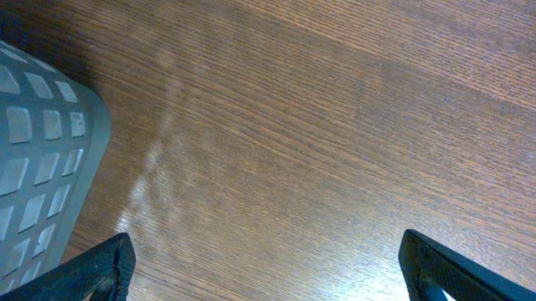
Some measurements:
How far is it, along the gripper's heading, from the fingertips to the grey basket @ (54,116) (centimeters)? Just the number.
9.8
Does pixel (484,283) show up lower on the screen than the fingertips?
yes
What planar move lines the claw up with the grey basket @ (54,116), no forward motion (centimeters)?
left 14.0 and up 1.5
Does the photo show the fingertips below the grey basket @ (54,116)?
yes
